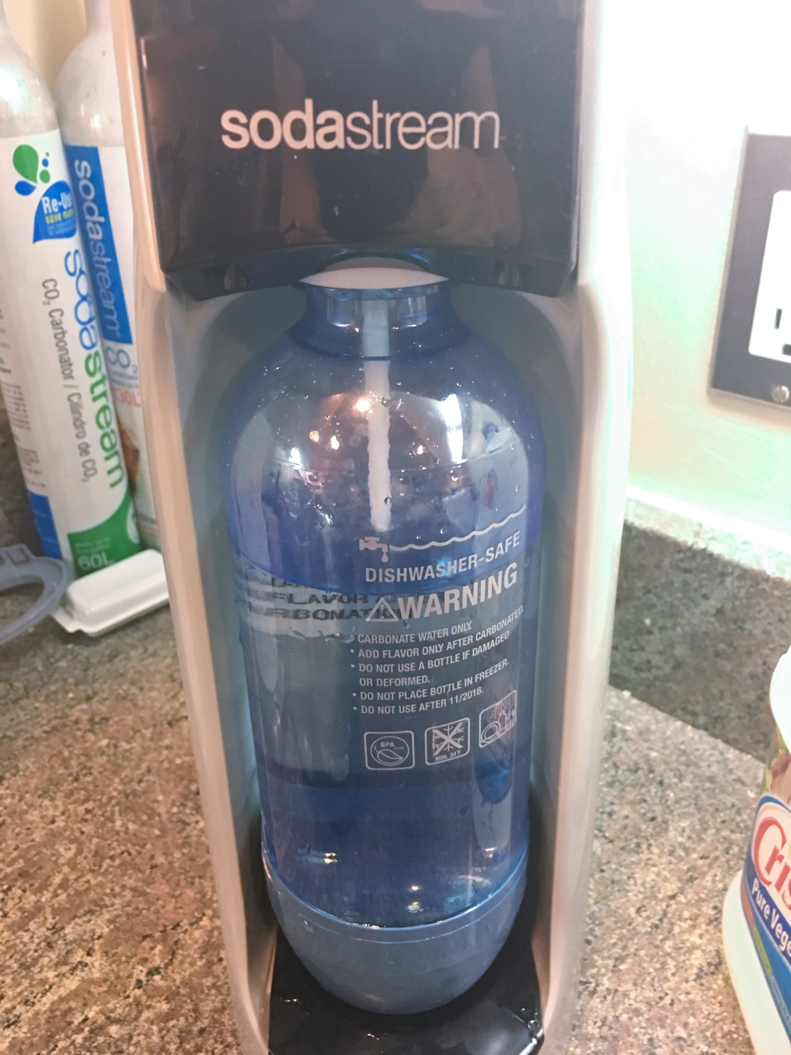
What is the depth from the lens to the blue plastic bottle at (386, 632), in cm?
26.0
